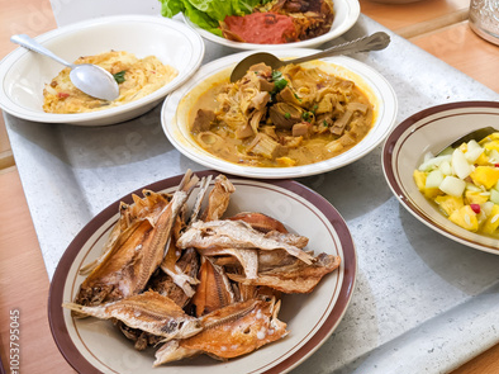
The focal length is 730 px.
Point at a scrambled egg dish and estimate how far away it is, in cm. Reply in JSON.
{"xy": [123, 74], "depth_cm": 75.6}
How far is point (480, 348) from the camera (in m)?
0.526
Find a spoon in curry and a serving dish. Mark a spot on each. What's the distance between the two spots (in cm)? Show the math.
Spoon in curry: pixel (327, 52), depth ≈ 73.4 cm
Serving dish: pixel (208, 372), depth ≈ 48.5 cm
Gap across the image ≈ 28.3 cm
Depth gap = 73.4 − 48.5 = 24.9 cm
Straight-line distance = √(gap across the image² + depth gap²) = √(28.3² + 24.9²) = 37.7 cm
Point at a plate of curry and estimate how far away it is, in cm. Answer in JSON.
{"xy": [280, 117], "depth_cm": 67.1}
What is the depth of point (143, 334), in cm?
50.3
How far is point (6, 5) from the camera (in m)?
0.948
